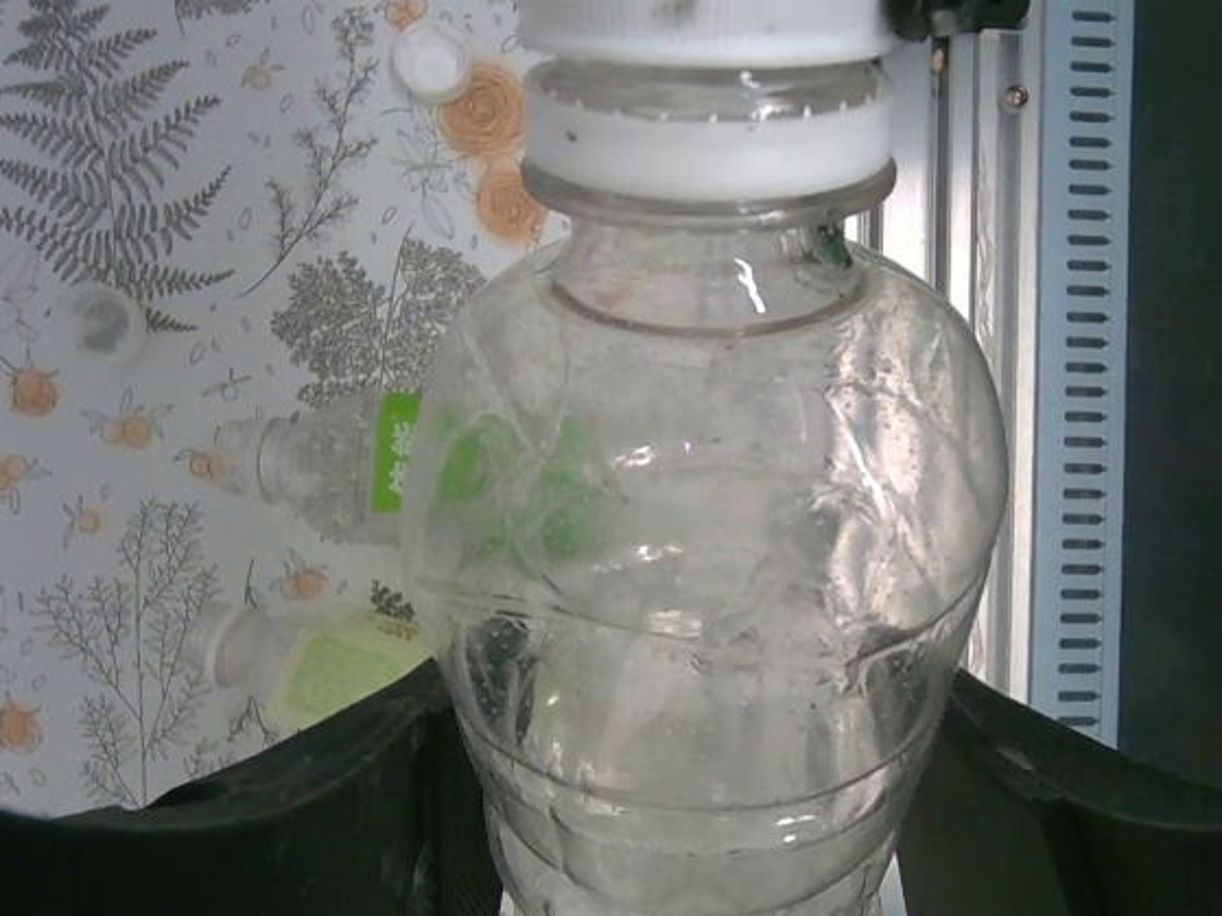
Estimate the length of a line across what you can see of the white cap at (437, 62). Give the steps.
True span ≈ 3.2 cm
Opposite edges: (392, 62), (468, 62)
Apparent span = 468 - 392 = 76 px
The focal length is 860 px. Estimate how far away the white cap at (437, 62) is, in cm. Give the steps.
Depth = focal length · true span / apparent span = 860 · 3.2 / 76 = 36.2 cm
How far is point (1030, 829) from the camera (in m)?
0.073
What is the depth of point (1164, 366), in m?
0.375
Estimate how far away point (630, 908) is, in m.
0.087
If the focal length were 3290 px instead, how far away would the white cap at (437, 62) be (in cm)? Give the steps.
Depth = focal length · true span / apparent span = 3290 · 3.2 / 76 = 138.5 cm
